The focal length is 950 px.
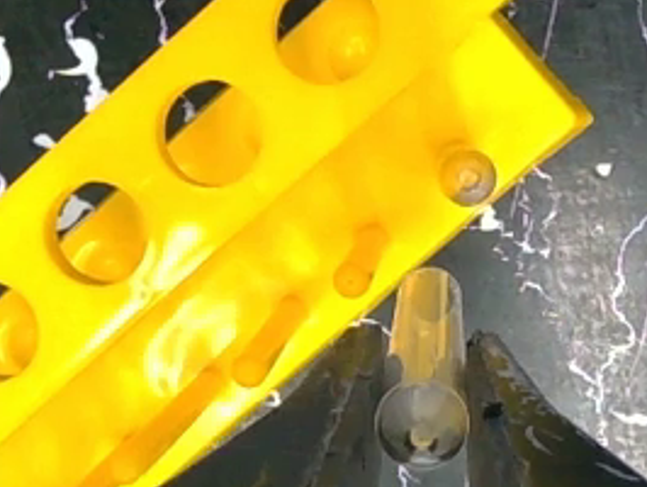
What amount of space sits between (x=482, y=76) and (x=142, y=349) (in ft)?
0.416

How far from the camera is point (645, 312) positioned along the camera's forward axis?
27.8 cm

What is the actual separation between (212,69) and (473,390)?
0.311 ft

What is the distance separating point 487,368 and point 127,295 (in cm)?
10.0

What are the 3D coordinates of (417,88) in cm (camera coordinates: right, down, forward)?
(2.7, -4.3, 26.5)

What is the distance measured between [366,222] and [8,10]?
0.411ft

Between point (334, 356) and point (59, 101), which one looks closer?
point (334, 356)

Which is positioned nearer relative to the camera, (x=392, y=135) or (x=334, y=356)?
(x=334, y=356)

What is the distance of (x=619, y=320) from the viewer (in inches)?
11.01

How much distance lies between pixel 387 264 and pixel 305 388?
158 millimetres

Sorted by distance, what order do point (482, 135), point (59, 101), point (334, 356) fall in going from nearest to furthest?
point (334, 356), point (482, 135), point (59, 101)

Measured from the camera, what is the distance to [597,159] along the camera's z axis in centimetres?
27.5

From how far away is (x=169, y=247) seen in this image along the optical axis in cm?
20.1

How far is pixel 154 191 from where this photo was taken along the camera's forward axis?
0.200 m

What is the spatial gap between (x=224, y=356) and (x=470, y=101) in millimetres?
102

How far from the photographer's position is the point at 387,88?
0.191 metres

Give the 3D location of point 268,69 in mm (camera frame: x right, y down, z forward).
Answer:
(-11, -35, 193)

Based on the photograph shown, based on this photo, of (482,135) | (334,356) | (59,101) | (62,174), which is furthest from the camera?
(59,101)

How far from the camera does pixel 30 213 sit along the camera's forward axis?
8.04 inches

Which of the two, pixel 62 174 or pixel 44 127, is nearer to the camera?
pixel 62 174

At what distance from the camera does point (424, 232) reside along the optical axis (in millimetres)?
271

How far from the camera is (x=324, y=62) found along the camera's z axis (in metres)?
0.268

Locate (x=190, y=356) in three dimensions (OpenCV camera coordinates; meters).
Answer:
(-0.038, 0.033, 0.285)
